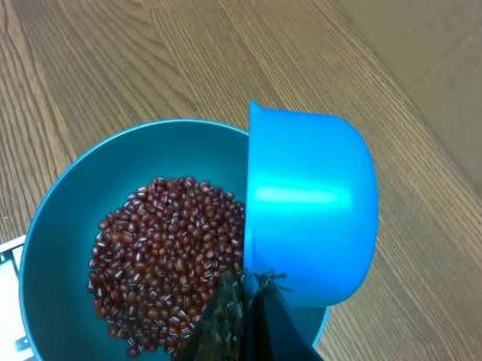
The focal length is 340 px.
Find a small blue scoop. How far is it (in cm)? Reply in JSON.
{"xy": [313, 194], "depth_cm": 10.6}
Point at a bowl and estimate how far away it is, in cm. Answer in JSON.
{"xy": [169, 148], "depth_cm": 23.3}
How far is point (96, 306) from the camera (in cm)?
21.2
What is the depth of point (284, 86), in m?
0.379
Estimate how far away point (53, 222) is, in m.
0.188
